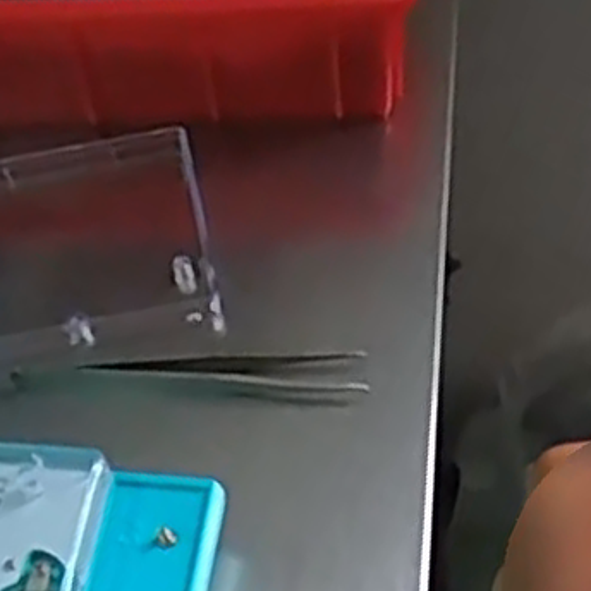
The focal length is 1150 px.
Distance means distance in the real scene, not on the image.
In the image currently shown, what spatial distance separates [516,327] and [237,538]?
614 mm

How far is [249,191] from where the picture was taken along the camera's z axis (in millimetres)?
468

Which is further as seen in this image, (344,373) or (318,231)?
(318,231)

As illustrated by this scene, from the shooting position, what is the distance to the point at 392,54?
1.387 feet

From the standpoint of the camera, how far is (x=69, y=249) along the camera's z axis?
1.629ft

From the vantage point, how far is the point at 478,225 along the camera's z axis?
0.879 metres

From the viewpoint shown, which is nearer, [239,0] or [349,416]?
[349,416]

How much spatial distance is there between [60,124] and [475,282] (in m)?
0.516

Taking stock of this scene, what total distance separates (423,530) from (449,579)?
0.680 m

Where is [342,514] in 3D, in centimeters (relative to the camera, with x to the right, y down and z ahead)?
(1.5, 6.8, 35.0)

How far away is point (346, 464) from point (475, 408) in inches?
24.64

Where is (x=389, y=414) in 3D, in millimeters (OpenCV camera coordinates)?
(30, 38, 365)

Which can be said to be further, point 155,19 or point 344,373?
point 155,19

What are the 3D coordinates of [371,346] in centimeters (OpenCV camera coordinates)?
(2.5, 1.7, 38.0)

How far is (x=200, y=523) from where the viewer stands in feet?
1.028

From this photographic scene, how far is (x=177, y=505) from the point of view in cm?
31.7

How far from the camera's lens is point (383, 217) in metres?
0.467

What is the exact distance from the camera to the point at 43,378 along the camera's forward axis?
376mm

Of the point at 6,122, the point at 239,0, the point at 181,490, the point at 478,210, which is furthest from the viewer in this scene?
the point at 478,210

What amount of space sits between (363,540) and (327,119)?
0.175 metres

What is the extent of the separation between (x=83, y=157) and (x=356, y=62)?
0.349 ft

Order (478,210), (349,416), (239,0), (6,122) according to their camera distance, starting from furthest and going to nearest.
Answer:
1. (478,210)
2. (6,122)
3. (239,0)
4. (349,416)

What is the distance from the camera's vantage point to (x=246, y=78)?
436mm
